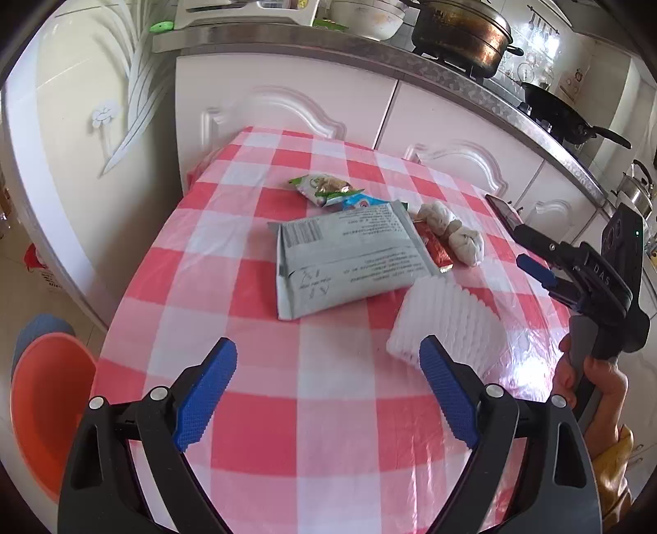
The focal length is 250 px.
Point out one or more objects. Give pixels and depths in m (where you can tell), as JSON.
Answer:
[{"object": "white ribbed foam sleeve", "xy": [447, 325], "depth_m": 0.162}, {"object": "red-and-white checked tablecloth", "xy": [262, 431], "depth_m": 0.135}, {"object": "grey mailing bag", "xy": [349, 262], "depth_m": 0.208}, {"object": "red wrapper", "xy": [435, 248], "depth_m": 0.252}, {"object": "orange basin", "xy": [41, 410]}, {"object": "green snack wrapper", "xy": [325, 187], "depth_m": 0.253}]

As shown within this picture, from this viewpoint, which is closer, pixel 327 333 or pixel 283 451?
pixel 283 451

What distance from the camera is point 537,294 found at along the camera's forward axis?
28.7 cm

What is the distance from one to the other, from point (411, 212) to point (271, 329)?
24.0cm

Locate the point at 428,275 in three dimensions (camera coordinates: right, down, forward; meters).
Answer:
(0.089, 0.004, 0.216)

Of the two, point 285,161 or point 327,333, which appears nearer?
point 327,333

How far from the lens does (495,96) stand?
30.4cm

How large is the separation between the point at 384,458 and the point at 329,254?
0.543 feet

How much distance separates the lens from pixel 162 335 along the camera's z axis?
155 mm

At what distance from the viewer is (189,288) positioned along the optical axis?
185mm

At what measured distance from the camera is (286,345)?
17.7cm

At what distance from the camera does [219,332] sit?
6.69 inches

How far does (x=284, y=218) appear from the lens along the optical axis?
25.9cm

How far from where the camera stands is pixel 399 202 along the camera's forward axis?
260mm

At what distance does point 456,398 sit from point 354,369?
110mm

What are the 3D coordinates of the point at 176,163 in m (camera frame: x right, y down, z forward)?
(-0.428, -0.300, 0.559)

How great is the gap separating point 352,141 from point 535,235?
0.374 meters

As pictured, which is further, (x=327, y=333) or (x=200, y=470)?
(x=327, y=333)
